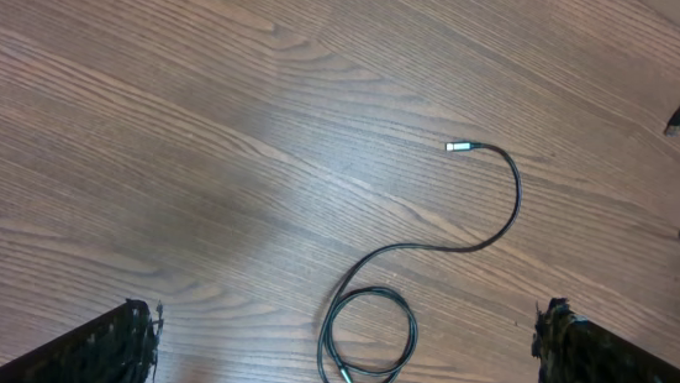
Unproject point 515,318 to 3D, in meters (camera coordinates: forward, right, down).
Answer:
(0.503, 0.222, 0.160)

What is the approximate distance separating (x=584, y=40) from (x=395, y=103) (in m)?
0.277

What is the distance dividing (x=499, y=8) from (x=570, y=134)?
0.186m

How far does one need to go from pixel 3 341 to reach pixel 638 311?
751mm

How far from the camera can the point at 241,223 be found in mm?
434

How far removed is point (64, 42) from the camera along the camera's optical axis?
394 mm

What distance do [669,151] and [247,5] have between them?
23.18 inches

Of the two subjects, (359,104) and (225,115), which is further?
(359,104)

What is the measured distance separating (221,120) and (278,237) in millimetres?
139

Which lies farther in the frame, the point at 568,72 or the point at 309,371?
the point at 568,72

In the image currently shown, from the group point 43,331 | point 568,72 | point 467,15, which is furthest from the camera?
point 568,72

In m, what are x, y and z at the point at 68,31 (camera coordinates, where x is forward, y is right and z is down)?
(0.395, -0.267, -0.157)

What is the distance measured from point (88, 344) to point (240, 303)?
0.378 meters

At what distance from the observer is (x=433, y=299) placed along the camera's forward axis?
1.577 feet

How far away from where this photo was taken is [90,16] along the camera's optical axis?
398mm

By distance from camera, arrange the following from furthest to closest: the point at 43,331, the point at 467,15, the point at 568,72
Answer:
the point at 568,72
the point at 467,15
the point at 43,331

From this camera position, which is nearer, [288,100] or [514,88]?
[288,100]

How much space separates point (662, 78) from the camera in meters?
0.534

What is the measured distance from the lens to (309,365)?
1.493ft

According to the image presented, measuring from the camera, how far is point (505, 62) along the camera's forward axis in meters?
0.487

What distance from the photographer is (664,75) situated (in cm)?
53.4

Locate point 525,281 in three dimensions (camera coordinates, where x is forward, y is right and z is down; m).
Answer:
(0.504, 0.235, 0.114)

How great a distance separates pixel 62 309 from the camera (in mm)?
405
